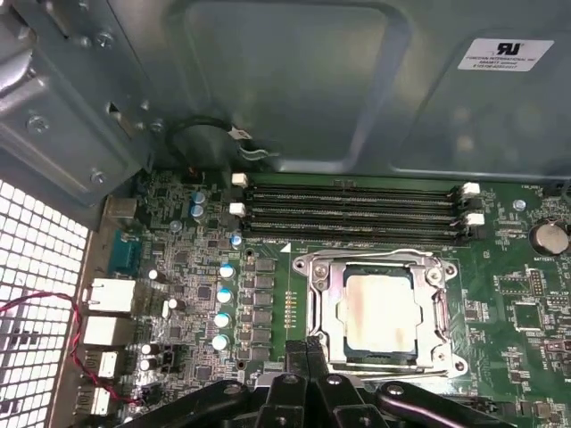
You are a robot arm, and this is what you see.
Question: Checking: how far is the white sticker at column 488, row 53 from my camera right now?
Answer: 0.140 meters

